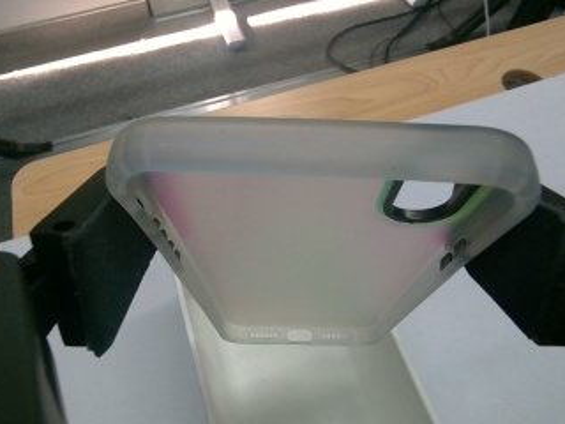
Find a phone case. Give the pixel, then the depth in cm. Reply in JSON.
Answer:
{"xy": [302, 257], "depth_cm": 9.9}

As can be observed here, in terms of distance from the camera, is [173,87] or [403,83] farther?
[173,87]

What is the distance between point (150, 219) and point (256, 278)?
42 millimetres

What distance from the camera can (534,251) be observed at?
0.263ft

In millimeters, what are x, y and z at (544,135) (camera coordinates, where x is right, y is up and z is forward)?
(252, 74, 369)

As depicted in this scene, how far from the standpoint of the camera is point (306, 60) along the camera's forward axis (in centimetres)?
140.7

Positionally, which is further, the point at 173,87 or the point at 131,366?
the point at 173,87

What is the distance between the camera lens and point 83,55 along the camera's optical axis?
1.43m

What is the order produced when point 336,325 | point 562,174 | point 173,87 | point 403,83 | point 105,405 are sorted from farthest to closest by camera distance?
point 173,87
point 403,83
point 562,174
point 105,405
point 336,325

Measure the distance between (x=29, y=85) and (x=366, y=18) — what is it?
129.5 centimetres

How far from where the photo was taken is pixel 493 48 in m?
0.46

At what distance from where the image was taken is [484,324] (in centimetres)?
28.0

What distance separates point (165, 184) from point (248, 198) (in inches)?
0.65

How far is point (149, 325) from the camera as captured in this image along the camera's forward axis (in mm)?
276

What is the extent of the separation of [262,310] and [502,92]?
37.9cm

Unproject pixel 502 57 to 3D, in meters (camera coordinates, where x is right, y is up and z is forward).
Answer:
(0.261, 0.184, 0.455)

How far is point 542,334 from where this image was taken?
0.264ft

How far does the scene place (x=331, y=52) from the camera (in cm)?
143.0
